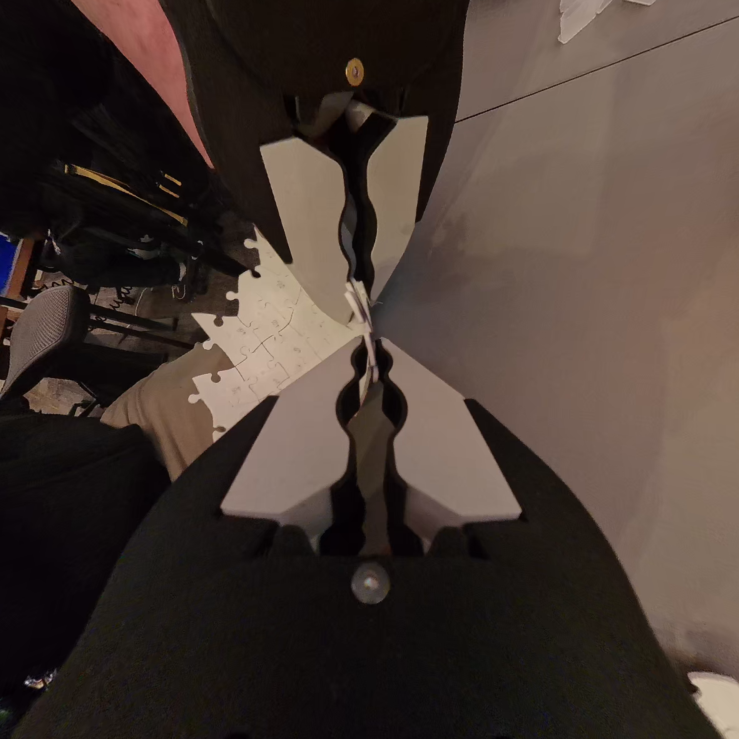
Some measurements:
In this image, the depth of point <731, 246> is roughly 11.0 centimeters.
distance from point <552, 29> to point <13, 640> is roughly 45.5 centimeters
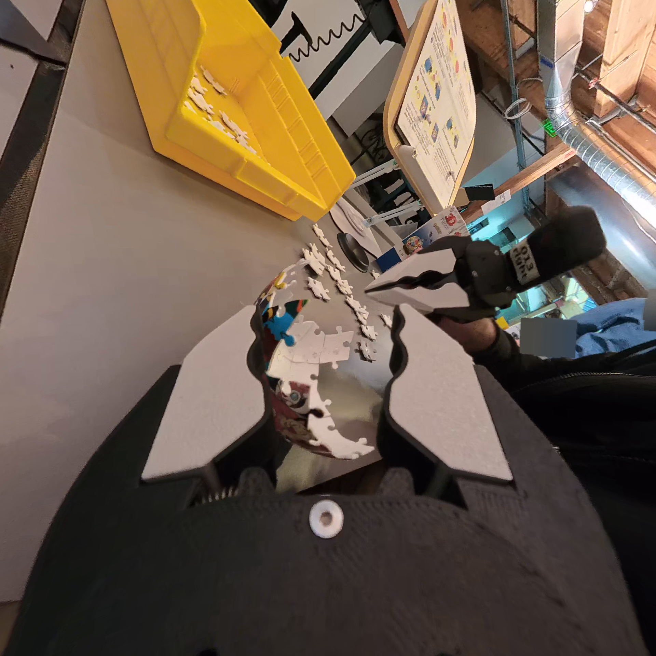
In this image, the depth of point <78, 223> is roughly 15.9 centimeters.
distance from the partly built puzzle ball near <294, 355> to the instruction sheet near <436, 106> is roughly 60.5 centimeters
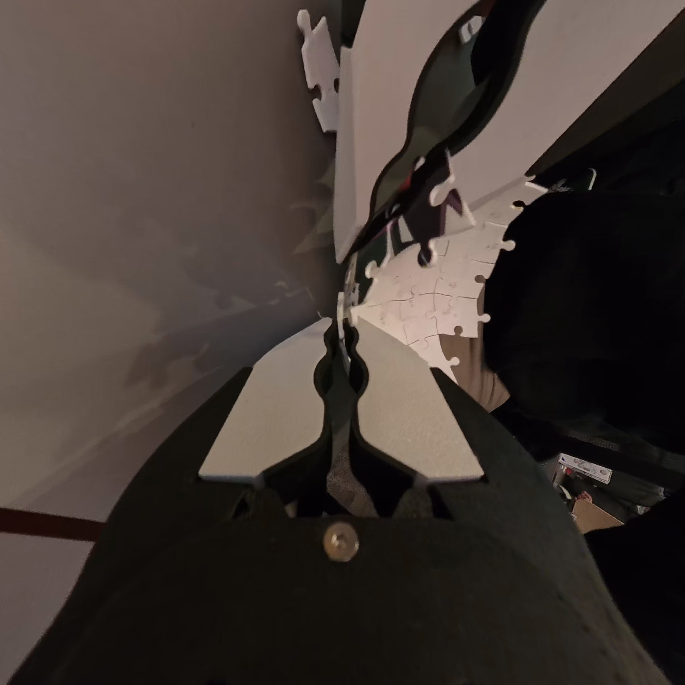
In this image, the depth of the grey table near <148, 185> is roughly 9.3 centimeters.
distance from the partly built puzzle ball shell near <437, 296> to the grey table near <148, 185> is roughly 15.2 centimeters
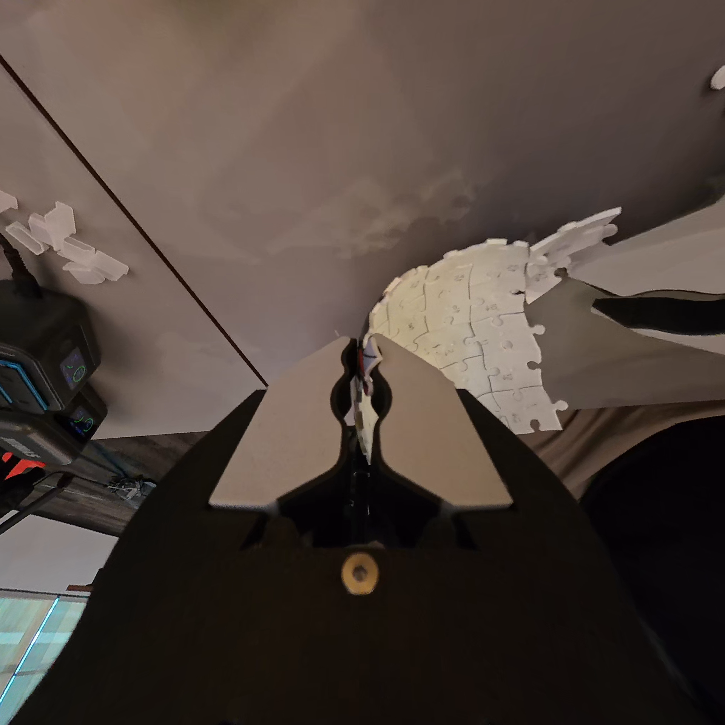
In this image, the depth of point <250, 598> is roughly 4.6 centimeters.
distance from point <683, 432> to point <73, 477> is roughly 363.1 centimeters
